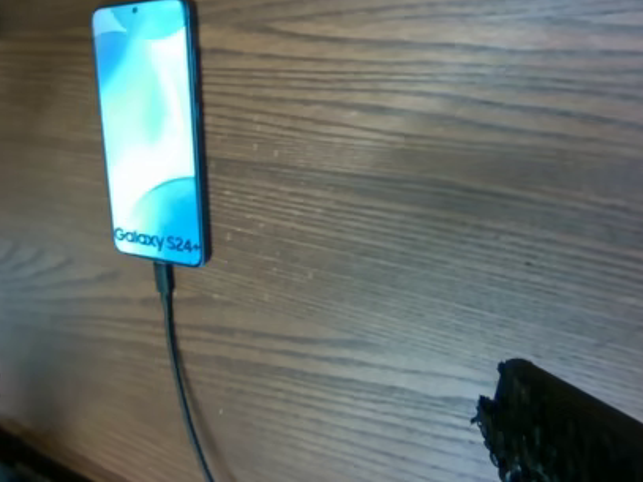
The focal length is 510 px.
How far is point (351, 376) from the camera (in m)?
0.28
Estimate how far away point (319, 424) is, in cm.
30.1
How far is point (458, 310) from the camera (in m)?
0.25
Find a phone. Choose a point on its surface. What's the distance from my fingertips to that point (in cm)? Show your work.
Where the fingertips would meet: at (247, 383), depth ≈ 9.5 cm
Phone: at (146, 33), depth ≈ 29.4 cm
Forward = object depth − fingertip depth = 29.4 − 9.5 = 19.9 cm
Right of the fingertips ≈ -5.8 cm
Down from the fingertips ≈ -12.7 cm
Distance = √(forward² + right² + down²) = √(19.9² + (-5.8)² + (-12.7)²) = 24.3 cm
